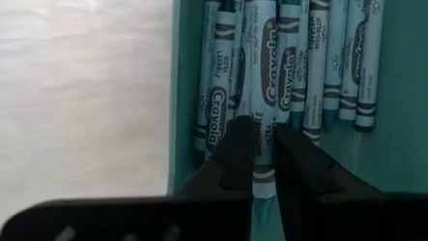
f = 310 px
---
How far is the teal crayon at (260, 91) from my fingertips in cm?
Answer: About 2.0 cm straight-line.
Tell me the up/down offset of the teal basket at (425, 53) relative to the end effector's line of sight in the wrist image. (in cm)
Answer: Offset is 2.3 cm up.
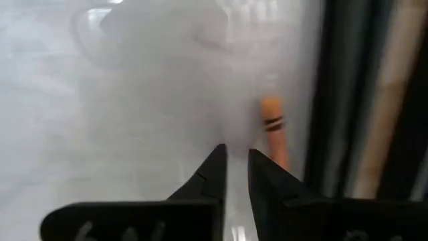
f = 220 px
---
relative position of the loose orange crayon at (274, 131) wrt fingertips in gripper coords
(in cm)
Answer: Looks like 1.8 cm right, 1.3 cm up and 0.4 cm forward.
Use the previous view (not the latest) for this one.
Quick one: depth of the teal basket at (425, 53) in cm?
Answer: Its depth is about 12.3 cm.
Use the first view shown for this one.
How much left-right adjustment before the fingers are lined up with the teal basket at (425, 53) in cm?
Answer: Should be 6.5 cm right.
